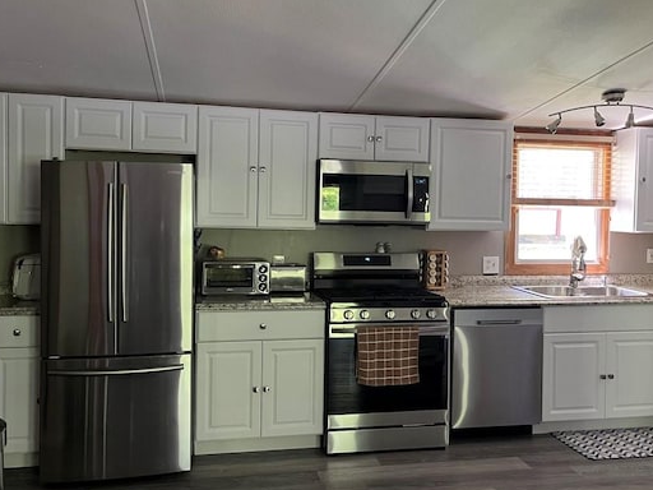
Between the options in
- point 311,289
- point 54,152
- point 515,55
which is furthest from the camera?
point 311,289

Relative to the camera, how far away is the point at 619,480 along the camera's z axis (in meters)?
3.01

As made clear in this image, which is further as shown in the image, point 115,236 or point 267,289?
point 267,289

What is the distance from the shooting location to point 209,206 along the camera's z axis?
3.38m

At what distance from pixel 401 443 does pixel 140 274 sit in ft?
6.00

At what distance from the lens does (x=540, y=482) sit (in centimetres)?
297

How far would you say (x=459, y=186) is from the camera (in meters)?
3.65

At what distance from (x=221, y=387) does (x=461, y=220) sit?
74.4 inches

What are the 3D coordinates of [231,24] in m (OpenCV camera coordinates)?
(-0.39, -0.90, 2.18)

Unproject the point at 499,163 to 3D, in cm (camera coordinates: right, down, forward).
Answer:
(119, -56, 368)

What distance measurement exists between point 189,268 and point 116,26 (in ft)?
4.21

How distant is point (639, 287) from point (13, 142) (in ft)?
14.4

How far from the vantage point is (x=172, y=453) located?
2978mm

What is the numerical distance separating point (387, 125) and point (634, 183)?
1912mm

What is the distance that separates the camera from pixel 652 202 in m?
3.92

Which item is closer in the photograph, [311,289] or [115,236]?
[115,236]

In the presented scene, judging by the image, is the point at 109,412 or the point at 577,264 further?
the point at 577,264

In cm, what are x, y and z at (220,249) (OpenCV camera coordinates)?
(-71, 3, 362)

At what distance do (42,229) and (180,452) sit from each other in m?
1.39

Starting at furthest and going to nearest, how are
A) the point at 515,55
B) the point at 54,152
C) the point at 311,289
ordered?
the point at 311,289 → the point at 54,152 → the point at 515,55

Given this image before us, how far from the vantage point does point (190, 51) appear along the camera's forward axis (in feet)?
8.22

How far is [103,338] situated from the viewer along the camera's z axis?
2.87 meters

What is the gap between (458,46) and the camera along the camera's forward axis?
2394 millimetres
